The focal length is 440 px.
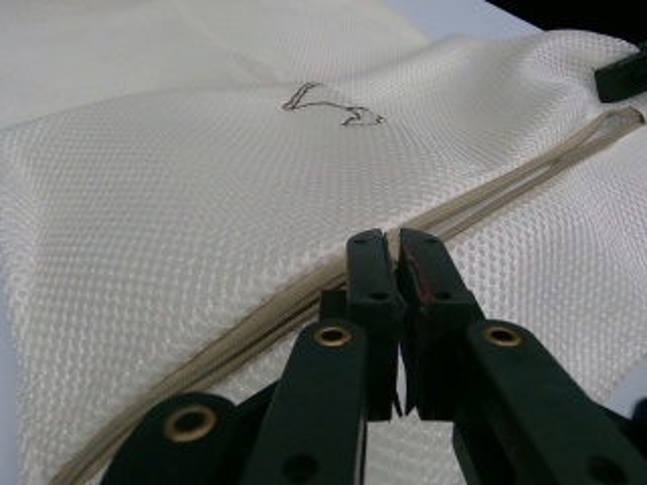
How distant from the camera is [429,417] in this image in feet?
0.265

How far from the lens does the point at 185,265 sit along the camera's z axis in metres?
0.161

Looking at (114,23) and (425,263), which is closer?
(425,263)

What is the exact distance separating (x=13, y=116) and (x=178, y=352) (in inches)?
8.89

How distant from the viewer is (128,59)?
1.076 feet

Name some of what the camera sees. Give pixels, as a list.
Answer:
- zipper (528, 176)

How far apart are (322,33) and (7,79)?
24.7 cm

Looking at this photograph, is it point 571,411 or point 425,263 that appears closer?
point 571,411

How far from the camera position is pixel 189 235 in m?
0.172

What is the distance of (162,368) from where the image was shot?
128 mm

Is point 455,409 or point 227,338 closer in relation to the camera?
point 455,409

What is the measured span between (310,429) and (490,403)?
0.027 m

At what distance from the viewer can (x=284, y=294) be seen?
138 mm

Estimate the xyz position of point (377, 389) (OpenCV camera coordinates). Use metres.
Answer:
(0.010, 0.027, 0.080)

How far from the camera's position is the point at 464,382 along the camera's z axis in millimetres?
74

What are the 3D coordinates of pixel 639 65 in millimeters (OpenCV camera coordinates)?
(207, -116, 273)

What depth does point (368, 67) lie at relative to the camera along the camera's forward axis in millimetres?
383
